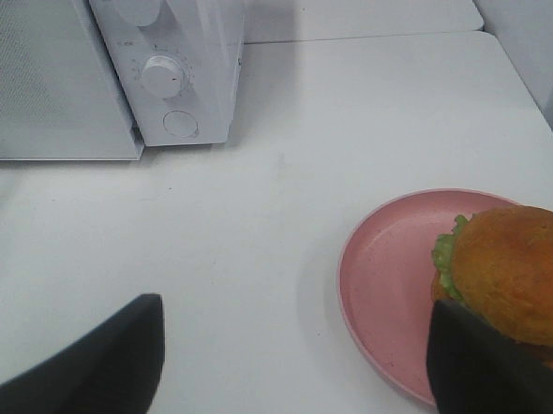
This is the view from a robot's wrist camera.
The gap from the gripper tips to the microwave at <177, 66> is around 374 millimeters.
